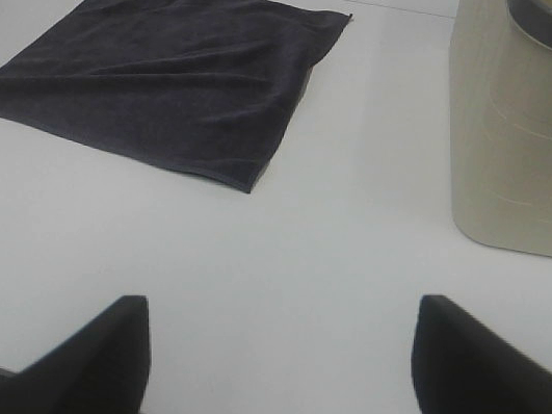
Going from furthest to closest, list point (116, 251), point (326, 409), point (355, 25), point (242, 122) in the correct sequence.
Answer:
point (355, 25) → point (242, 122) → point (116, 251) → point (326, 409)

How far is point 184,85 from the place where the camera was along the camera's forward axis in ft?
1.858

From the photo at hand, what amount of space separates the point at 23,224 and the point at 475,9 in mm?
427

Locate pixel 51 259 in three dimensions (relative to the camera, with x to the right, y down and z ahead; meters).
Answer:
(-0.179, 0.042, 0.421)

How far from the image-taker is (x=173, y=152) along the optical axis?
1.638 feet

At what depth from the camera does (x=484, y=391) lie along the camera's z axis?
0.087 metres

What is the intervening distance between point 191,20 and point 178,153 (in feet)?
0.786

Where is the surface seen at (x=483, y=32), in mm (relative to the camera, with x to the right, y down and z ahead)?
(159, -133, 397)

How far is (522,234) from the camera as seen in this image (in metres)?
0.408

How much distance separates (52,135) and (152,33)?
194 mm

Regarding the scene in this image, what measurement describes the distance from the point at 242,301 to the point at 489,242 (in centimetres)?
20.7

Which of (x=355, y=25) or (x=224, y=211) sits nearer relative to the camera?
(x=224, y=211)

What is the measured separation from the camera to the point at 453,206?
0.449 m

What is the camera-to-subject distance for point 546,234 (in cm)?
40.1

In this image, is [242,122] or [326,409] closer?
[326,409]

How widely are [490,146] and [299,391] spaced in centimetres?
21.5

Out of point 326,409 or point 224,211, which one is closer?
point 326,409

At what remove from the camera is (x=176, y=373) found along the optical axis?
1.190 ft

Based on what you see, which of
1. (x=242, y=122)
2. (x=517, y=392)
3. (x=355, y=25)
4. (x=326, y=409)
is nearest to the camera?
(x=517, y=392)

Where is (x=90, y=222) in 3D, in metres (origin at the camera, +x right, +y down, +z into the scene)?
(-0.157, 0.013, 0.446)

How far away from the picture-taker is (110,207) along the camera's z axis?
0.456 metres

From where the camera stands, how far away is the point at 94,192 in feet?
1.529

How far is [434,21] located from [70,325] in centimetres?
54.9
